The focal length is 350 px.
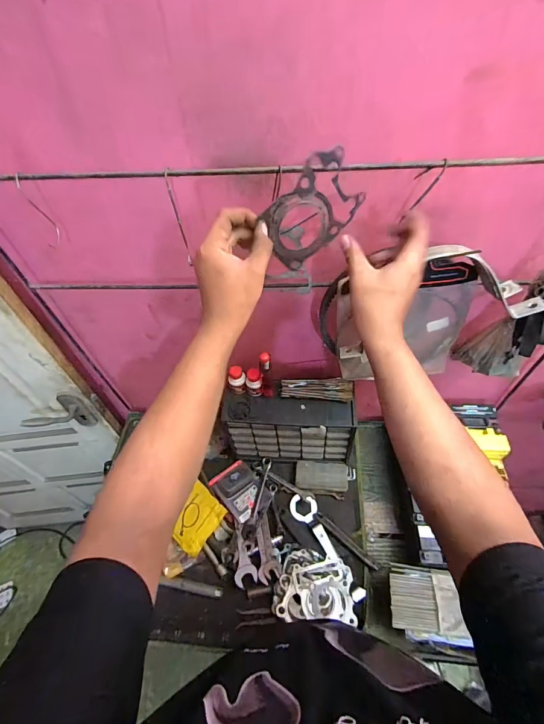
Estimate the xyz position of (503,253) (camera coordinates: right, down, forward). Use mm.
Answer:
(368, -172, 551)

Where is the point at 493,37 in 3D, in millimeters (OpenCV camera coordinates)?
(234, -344, 366)

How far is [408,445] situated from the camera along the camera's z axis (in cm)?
38.1

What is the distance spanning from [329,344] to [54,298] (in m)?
0.547

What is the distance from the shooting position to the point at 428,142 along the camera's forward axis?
44.6 cm

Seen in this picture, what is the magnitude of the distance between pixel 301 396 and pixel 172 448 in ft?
1.475

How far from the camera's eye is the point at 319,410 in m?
0.759

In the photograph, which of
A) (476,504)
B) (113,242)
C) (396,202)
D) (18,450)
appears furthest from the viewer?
(18,450)

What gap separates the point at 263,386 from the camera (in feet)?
2.591

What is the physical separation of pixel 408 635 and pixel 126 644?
549 mm

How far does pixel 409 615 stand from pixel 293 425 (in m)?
0.405

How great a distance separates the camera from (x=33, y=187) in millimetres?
524

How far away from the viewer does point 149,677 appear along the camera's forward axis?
2.071ft

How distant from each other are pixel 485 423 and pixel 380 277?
1.971 feet

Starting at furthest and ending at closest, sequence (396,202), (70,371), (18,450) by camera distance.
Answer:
1. (18,450)
2. (70,371)
3. (396,202)

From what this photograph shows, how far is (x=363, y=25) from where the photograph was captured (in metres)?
0.375

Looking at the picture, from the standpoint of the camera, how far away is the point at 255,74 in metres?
0.411

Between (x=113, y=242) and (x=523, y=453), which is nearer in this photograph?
(x=113, y=242)

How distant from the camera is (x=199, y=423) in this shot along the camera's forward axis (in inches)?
14.80

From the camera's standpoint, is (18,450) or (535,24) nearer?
(535,24)

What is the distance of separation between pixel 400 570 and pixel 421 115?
767 mm

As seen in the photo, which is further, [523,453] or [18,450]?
[523,453]

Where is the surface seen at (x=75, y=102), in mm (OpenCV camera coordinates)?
(-256, -338, 449)
